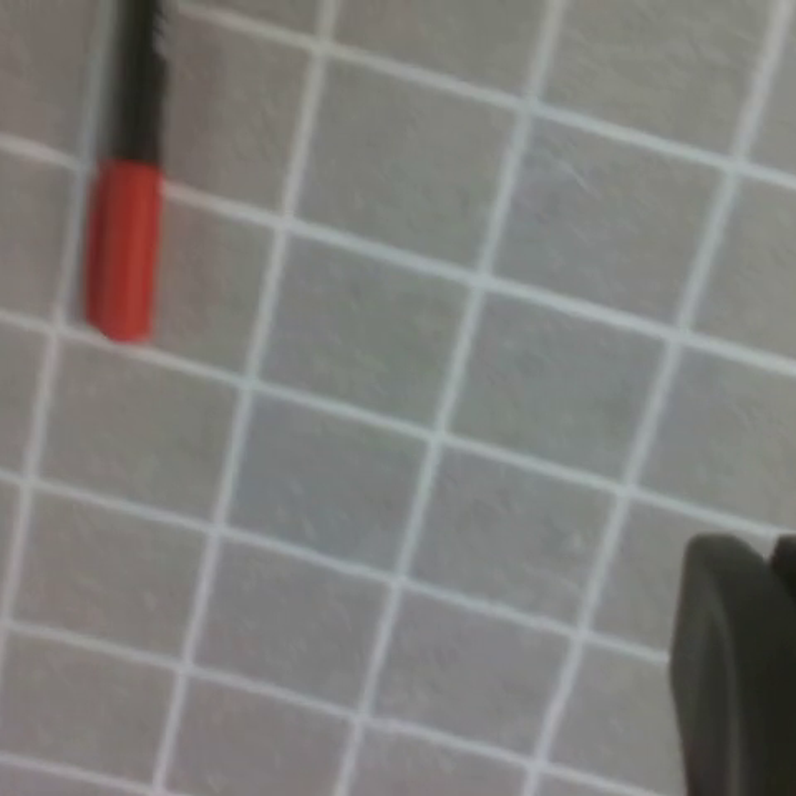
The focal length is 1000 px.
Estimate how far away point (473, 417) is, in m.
0.25
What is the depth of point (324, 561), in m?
0.26
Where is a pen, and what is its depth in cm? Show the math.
Pixel: (123, 219)
Edge pixels: (103, 167), (159, 172)
Apparent size = √((159 - 103)² + (172 - 167)²) = 56 px
True size ≈ 1.3 cm
Distance = focal length · true size / apparent size = 1000 · 1.3 / 56 = 23.2 cm
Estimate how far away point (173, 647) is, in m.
0.27
